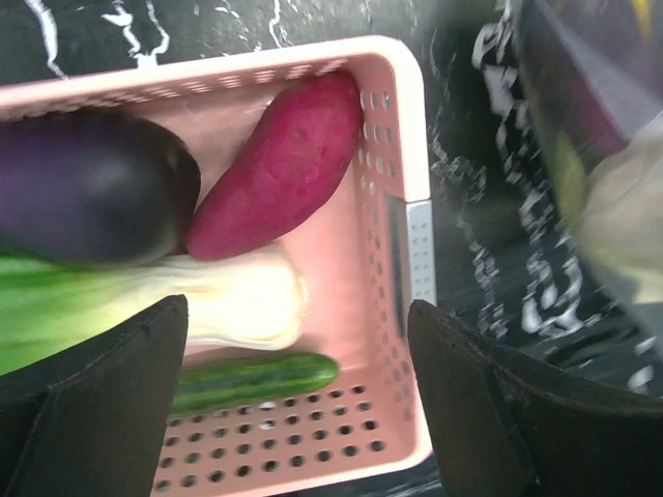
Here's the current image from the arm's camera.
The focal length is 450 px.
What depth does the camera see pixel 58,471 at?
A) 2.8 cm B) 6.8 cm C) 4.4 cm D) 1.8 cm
B
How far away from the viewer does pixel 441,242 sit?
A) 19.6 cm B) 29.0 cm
B
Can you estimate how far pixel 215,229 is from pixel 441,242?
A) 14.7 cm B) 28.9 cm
A
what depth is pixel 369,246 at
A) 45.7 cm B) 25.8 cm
B
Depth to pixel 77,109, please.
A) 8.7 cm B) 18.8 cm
B
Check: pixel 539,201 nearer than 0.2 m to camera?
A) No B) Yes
A
